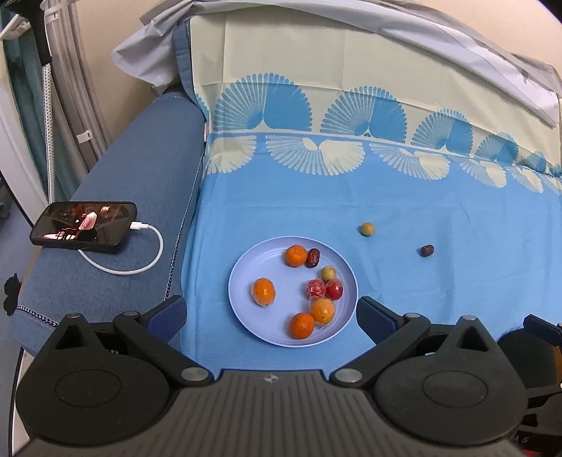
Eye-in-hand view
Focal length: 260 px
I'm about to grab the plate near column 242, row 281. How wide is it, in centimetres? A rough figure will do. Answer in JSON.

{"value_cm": 20}

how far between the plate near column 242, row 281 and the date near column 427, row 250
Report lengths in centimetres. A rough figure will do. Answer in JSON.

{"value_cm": 36}

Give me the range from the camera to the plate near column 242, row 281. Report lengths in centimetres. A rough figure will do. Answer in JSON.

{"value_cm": 41}

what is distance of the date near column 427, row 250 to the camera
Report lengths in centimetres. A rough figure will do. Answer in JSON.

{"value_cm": 45}

